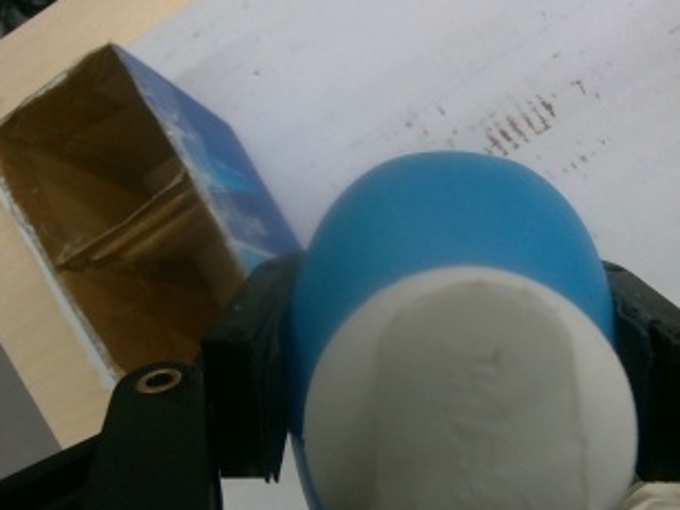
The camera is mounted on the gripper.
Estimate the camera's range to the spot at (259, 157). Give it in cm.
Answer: Around 45.2 cm.
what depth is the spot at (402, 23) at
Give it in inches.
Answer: That's 16.9 in.
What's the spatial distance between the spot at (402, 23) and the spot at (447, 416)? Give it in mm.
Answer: About 441 mm apart.
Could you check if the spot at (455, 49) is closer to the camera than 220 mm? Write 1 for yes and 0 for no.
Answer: 0
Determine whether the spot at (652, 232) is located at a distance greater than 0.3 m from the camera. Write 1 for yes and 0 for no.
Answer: 1
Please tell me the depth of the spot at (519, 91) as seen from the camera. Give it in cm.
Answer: Roughly 41.2 cm from the viewpoint.
